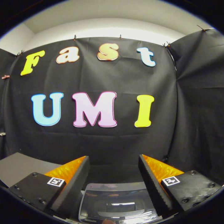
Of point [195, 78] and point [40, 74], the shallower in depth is point [195, 78].
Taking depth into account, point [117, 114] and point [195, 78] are 76.3 cm apart.
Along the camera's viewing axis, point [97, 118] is 79.1 cm out.
